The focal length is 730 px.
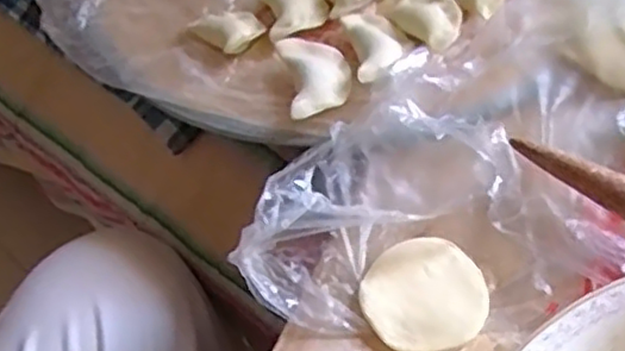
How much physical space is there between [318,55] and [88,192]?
0.30 meters

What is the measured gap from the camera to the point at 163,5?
18.95 inches

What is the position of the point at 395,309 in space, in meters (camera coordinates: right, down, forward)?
(0.037, 0.060, 0.323)

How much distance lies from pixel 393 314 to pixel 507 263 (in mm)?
59

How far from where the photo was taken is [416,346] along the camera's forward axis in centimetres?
31.5

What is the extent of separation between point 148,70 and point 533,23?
0.22 meters

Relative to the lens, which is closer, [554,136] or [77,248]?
[554,136]

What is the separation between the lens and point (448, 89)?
35.9cm

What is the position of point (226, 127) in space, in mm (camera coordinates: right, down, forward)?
(-47, -26, 417)

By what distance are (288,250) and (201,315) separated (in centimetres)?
17.6

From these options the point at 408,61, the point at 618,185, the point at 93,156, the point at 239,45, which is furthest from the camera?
the point at 93,156

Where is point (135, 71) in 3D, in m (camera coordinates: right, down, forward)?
(-0.101, -0.059, 0.434)

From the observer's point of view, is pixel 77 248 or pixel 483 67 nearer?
pixel 483 67

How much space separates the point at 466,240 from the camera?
0.34m

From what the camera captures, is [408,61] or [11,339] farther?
[11,339]

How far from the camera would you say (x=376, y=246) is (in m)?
0.35

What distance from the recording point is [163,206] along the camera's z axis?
1.848ft

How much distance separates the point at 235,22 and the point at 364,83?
96 mm

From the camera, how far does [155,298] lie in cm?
46.6

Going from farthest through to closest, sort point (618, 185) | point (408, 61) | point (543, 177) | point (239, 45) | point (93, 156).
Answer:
1. point (93, 156)
2. point (239, 45)
3. point (408, 61)
4. point (543, 177)
5. point (618, 185)

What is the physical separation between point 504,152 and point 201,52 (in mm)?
188

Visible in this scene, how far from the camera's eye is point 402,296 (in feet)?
1.07

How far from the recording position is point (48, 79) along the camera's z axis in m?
0.64
